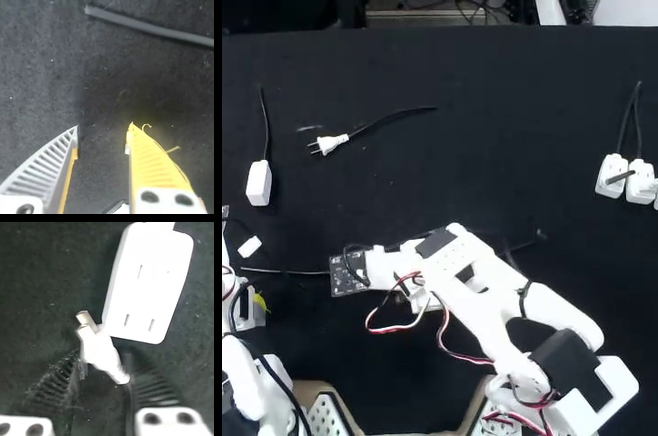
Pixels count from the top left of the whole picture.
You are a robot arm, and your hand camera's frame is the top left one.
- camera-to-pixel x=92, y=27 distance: 102 mm.
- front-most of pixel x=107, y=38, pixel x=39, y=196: Pixel x=39, y=196.
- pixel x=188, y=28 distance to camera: 105 mm.
